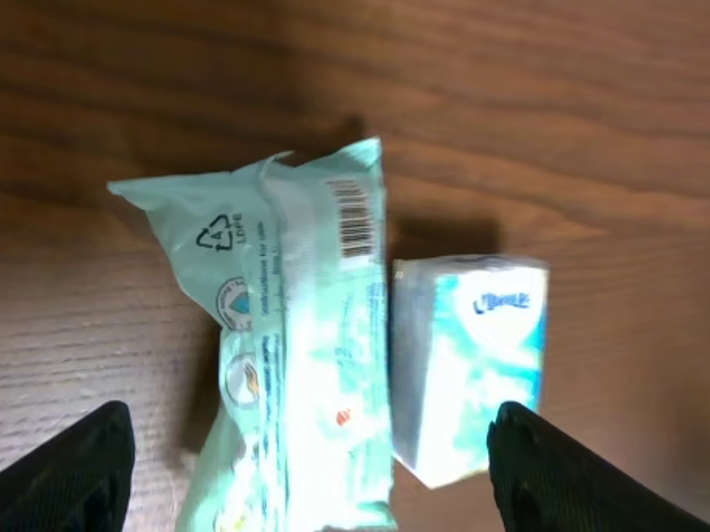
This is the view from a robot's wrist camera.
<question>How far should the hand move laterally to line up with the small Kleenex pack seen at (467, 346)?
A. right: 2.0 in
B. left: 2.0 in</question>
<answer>A</answer>
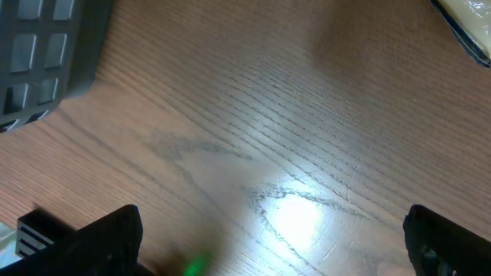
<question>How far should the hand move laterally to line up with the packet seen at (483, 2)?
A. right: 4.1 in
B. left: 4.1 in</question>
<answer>A</answer>
